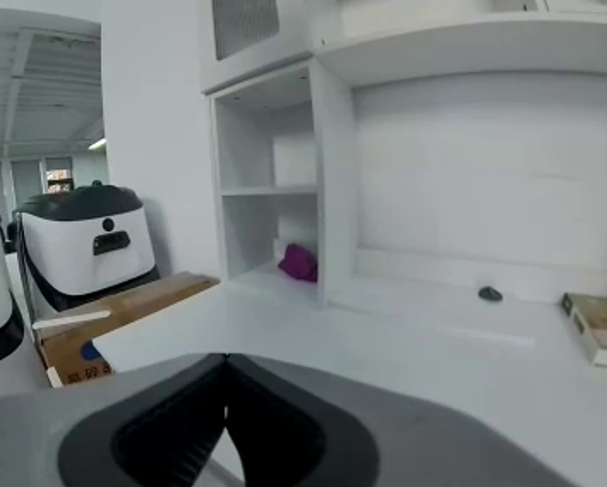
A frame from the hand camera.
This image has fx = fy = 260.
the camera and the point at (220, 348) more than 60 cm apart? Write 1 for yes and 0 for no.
0

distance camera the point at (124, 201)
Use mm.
885 mm

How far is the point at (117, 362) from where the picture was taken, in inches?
12.9 in

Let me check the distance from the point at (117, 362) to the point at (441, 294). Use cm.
66.3 cm

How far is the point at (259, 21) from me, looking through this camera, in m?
0.422 m

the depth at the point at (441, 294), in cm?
59.2 cm

